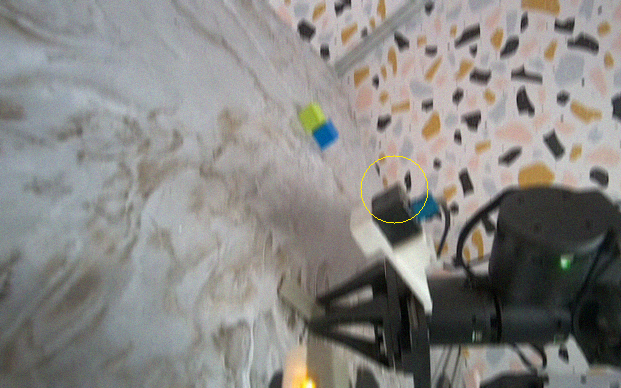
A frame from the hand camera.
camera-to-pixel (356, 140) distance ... 70.7 cm
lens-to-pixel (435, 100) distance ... 75.9 cm
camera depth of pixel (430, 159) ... 75.6 cm
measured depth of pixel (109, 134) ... 20.6 cm
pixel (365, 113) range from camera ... 85.1 cm
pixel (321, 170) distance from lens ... 46.8 cm
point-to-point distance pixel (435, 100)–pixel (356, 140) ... 23.9 cm
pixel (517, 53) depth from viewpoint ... 67.9 cm
